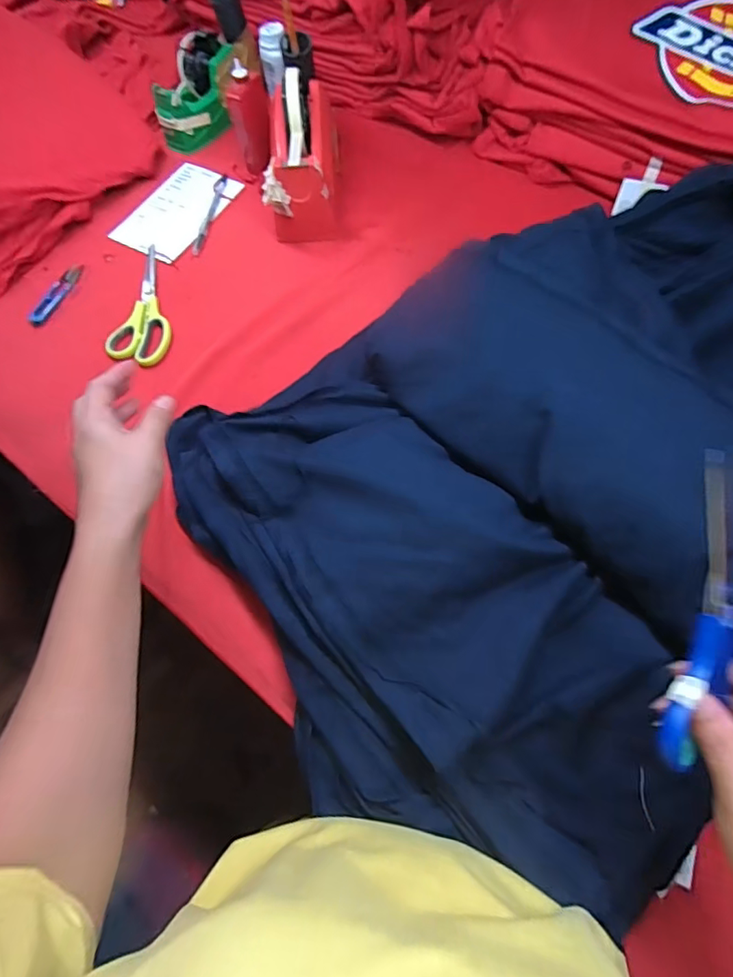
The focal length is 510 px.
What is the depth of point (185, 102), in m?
0.668
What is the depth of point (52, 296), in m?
0.628
